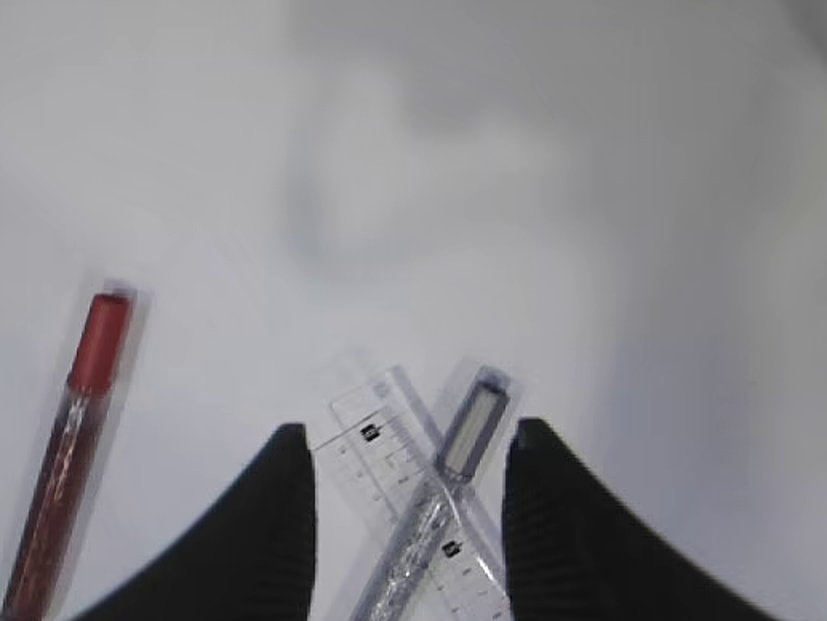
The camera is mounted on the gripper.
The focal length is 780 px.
Input: Q: Based on the wrist camera image, which vertical direction must the end effector shift to point directly at the silver glue pen?
(1) up
(2) down
Output: 2
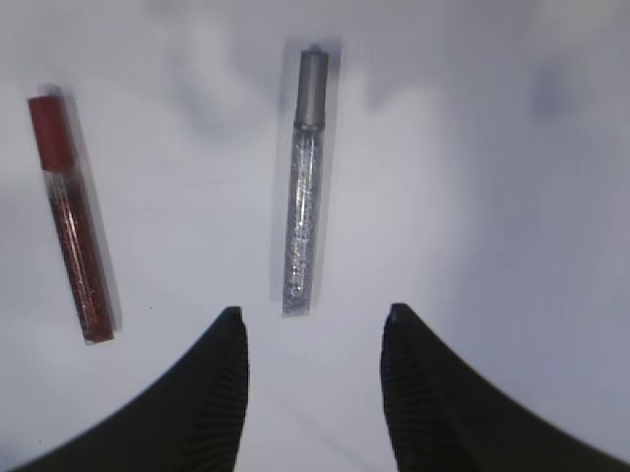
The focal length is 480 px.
Input: Q: Based on the wrist camera image, which vertical direction must the end effector shift to point directly at the red cap?
(1) down
(2) up
Output: 2
